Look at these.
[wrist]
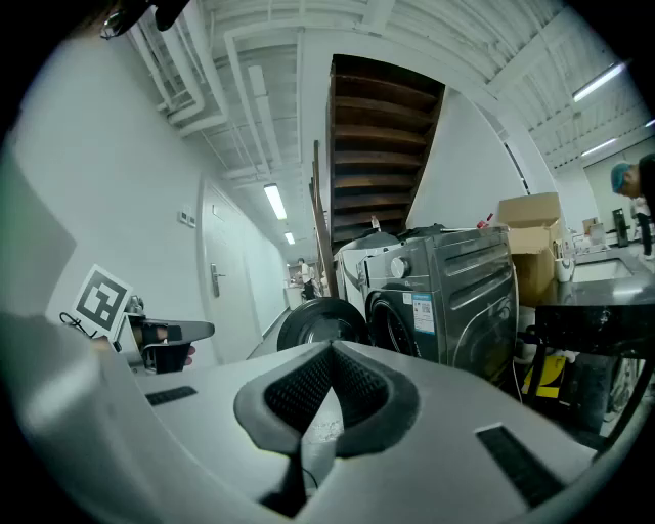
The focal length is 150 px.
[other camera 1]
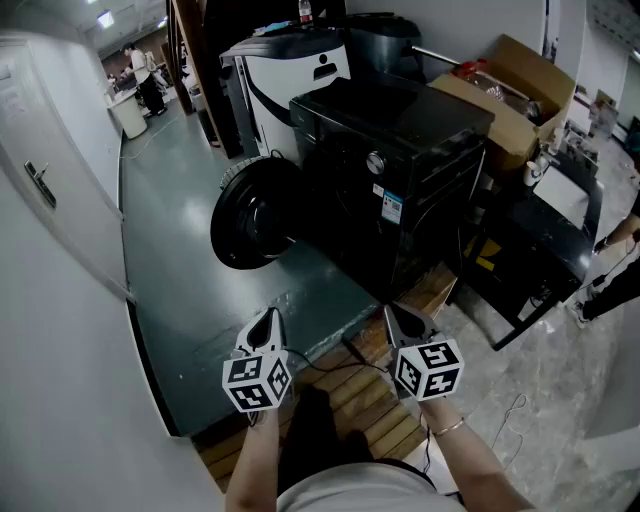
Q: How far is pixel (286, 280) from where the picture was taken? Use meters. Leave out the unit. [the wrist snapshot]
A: 4.52
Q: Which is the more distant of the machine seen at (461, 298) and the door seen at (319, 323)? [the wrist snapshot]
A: door
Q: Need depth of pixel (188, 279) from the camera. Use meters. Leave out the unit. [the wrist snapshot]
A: 1.06
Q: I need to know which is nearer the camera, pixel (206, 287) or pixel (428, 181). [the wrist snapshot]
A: pixel (206, 287)
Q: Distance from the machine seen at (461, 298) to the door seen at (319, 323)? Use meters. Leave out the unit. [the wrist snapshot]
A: 0.66
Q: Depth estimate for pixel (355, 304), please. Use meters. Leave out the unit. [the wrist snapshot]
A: 1.31
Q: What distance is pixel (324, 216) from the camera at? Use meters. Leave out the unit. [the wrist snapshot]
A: 2.48
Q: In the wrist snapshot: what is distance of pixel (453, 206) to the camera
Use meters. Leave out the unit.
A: 1.51
